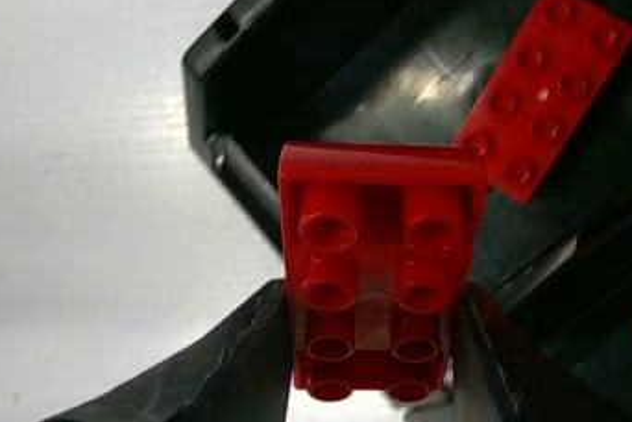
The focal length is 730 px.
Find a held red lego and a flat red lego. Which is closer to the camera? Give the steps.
Held red lego: pixel (379, 267), depth ≈ 12.7 cm
Flat red lego: pixel (549, 91), depth ≈ 22.6 cm
Compare the depths: 12.7 < 22.6
Closer: held red lego
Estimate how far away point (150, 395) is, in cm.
8.8
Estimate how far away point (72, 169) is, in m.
0.31
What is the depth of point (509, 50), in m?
0.23
